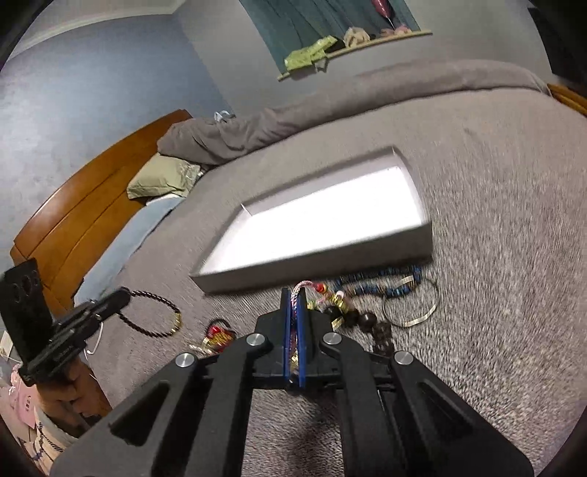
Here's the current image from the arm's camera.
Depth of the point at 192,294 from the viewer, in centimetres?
~32.8 cm
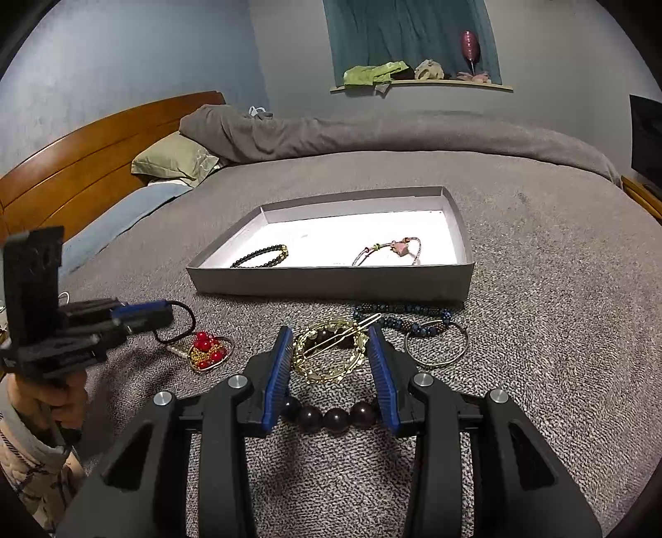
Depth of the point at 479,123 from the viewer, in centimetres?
~61.2 cm
